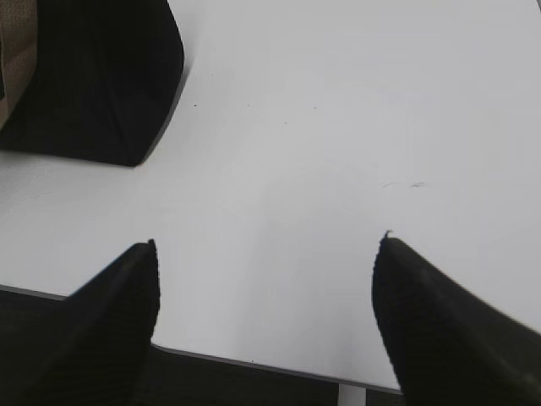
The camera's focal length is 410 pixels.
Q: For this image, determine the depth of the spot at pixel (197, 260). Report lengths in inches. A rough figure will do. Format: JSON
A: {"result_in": 13}
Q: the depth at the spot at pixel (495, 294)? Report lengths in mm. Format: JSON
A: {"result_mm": 310}
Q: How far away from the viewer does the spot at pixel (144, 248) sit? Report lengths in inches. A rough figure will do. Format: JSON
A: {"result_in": 4}
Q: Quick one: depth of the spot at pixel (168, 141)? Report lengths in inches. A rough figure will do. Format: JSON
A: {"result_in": 15}
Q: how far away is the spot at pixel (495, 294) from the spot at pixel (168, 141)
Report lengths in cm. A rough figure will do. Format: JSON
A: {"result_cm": 30}
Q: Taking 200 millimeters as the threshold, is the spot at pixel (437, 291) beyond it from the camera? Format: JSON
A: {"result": false}
